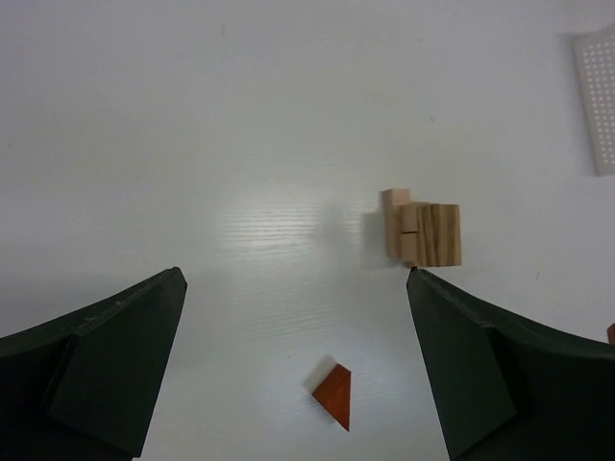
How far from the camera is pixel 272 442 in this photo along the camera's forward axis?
1.187ft

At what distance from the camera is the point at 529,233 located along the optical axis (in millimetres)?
492

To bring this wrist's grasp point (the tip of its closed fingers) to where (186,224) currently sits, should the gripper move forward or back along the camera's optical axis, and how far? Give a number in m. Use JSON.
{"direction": "forward", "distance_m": 0.193}

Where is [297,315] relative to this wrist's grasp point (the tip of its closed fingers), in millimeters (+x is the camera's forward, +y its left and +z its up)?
(227, 7, -66)

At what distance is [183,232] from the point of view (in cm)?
34.1

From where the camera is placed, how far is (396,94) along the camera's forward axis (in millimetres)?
428

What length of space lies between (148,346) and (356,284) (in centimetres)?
30.0

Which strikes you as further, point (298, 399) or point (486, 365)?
point (298, 399)

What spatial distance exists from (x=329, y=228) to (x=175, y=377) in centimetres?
20.2

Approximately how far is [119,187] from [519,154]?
475 mm

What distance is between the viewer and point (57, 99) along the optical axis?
31.0cm

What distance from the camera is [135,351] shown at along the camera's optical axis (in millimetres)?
110

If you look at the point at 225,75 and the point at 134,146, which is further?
the point at 225,75

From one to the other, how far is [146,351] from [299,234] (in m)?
0.27

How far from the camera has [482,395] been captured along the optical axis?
8.7 centimetres

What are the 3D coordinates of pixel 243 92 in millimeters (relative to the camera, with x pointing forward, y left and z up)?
(366, 66, 135)

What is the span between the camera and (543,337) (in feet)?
0.25

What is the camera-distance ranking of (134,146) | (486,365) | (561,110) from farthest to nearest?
1. (561,110)
2. (134,146)
3. (486,365)

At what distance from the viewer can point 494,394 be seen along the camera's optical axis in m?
0.08

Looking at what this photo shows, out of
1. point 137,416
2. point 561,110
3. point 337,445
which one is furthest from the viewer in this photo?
point 561,110

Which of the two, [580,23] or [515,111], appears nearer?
[515,111]

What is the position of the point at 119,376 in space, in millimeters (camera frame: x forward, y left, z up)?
(101, 52, -40)

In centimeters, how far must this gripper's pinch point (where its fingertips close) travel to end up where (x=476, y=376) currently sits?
7.7

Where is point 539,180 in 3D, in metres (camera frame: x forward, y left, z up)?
(0.502, -0.307, 0.069)

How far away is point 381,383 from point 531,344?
1.197 ft

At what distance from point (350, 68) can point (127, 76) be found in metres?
0.22

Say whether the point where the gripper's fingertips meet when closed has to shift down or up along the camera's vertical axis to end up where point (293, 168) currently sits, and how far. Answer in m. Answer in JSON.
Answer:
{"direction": "up", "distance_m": 0.082}
